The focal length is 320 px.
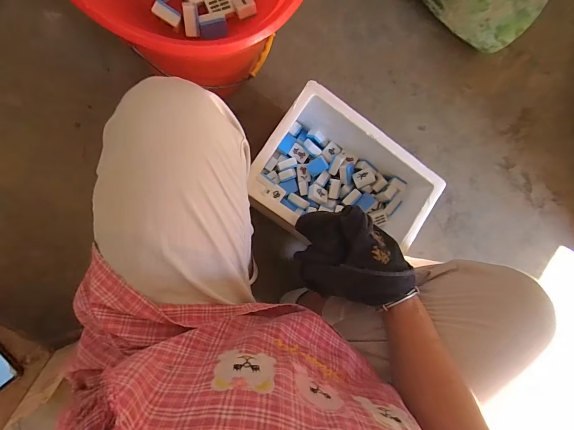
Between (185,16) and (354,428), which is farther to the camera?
(185,16)

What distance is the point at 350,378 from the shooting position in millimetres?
334

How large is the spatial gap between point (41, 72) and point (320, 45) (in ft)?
1.976

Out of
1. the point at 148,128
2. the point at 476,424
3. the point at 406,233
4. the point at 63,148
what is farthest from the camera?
the point at 63,148

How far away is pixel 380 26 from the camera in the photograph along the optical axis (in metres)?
0.792

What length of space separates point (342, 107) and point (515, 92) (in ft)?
2.150

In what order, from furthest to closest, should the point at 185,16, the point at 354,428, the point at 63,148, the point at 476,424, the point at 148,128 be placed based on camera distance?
the point at 63,148 > the point at 185,16 > the point at 476,424 > the point at 148,128 > the point at 354,428

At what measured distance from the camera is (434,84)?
0.826m

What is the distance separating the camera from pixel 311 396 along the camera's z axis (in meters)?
0.253

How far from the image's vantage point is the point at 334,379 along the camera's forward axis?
1.025ft

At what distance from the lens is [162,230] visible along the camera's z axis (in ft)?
1.043

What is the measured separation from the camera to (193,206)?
1.070 feet

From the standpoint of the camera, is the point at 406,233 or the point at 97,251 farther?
the point at 406,233

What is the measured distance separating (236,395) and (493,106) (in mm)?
984

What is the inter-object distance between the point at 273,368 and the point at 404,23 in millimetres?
868

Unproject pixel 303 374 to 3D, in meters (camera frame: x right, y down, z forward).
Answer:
(0.014, 0.136, 0.278)

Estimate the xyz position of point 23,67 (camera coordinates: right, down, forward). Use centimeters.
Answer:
(-53.7, -30.0, 64.5)

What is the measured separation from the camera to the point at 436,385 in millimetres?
376

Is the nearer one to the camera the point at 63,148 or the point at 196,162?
the point at 196,162

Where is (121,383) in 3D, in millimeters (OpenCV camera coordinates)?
(-109, 111, 210)

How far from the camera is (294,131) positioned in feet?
2.300

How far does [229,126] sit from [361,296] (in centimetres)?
28.5

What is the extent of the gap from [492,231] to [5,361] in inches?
42.40
